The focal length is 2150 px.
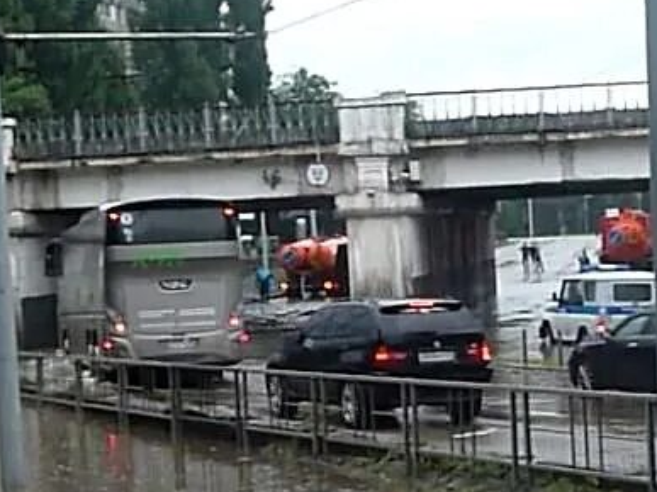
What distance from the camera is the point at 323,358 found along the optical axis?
104 ft

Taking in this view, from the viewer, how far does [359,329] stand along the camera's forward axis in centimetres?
3170

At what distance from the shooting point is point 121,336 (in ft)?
137

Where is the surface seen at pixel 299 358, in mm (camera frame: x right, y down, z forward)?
(-428, 1683, 32035)

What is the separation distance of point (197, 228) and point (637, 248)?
26947 mm

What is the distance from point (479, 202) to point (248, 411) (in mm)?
29981

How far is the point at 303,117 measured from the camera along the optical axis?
178 feet

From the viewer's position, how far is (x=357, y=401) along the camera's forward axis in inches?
1047

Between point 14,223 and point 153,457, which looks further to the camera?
point 14,223

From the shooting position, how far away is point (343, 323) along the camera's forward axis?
32031 millimetres

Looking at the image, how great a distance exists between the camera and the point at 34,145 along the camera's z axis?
56737 millimetres

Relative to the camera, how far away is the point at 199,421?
31117 mm

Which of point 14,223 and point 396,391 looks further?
point 14,223

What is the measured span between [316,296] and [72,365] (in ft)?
118

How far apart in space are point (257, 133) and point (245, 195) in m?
1.74

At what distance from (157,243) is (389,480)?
18.7 metres

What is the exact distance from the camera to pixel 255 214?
67.4m

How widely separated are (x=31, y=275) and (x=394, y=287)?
37.9ft

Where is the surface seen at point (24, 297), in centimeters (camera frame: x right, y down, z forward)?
(-815, 140, 5817)

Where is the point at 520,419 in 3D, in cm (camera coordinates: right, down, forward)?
(196, 178, 2191)
